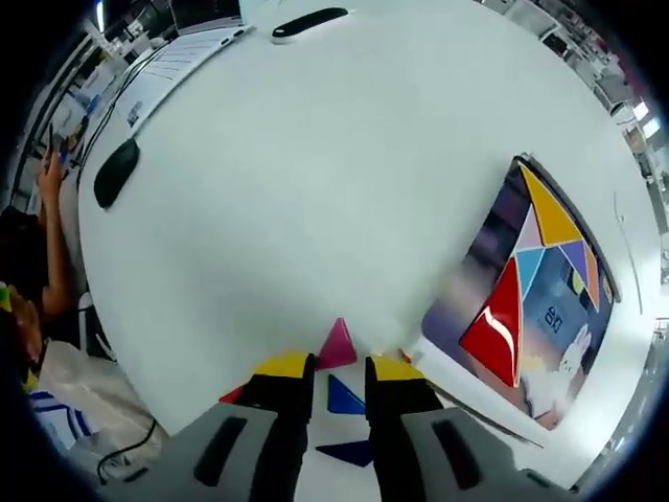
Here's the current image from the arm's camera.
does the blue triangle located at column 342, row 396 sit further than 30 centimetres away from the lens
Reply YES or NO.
NO
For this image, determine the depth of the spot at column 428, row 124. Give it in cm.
Roughly 13.9 centimetres from the viewpoint.
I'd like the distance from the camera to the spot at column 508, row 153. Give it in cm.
13.1 centimetres.
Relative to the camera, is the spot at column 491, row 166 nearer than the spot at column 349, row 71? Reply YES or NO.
YES
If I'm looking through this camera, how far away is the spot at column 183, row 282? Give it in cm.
About 13.9 centimetres.
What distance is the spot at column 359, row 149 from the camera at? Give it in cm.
Roughly 14.0 centimetres.
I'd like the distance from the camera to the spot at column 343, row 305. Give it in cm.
I'd say 12.7 centimetres.
